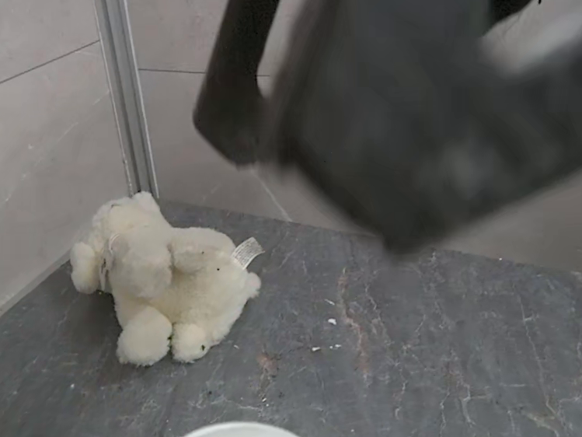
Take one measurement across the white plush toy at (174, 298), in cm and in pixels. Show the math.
Physical span ≈ 19.8 cm
Edge pixels: (89, 234), (224, 336)
Apparent span = √((224 − 89)² + (336 − 234)²) = 169 px
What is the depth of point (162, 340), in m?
0.528
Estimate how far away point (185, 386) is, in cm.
53.0
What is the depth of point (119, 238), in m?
0.570
